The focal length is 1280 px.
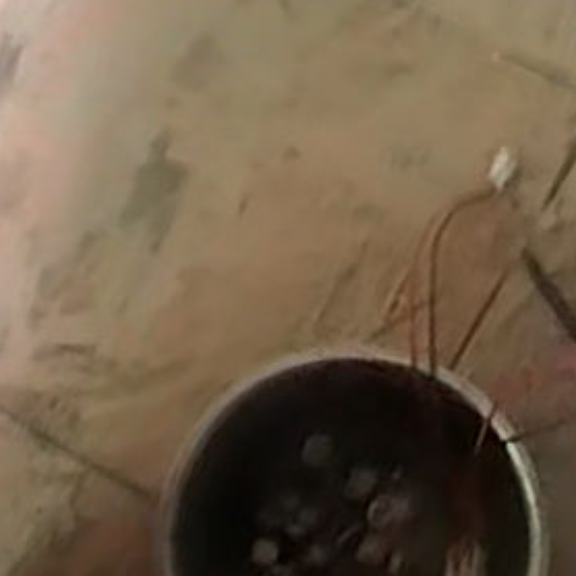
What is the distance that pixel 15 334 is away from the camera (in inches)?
36.03

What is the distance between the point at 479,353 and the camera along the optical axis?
867mm

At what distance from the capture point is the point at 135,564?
2.835 feet

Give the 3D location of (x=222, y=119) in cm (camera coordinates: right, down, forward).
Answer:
(-4.8, -12.4, 94.4)

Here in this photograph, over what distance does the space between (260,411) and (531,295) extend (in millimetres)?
202

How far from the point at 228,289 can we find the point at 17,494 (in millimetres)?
196

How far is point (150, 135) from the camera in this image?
3.102ft

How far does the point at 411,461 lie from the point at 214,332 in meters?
0.163

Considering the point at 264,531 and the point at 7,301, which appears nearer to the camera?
the point at 264,531

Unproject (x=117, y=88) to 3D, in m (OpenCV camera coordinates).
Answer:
(-0.126, -0.148, 0.959)

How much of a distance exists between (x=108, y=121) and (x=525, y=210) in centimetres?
31.1

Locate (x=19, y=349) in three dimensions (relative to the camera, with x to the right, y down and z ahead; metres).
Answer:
(-0.185, 0.042, 0.913)

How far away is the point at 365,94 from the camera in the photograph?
3.054ft

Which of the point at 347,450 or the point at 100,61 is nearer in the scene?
the point at 347,450

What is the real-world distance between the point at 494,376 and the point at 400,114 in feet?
0.662

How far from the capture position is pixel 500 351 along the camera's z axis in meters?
0.866

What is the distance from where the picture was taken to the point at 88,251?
0.927 meters

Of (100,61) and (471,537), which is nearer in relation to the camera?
(471,537)

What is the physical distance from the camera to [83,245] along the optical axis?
3.047 ft

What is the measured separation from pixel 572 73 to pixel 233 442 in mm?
358

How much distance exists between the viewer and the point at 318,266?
89.5 centimetres
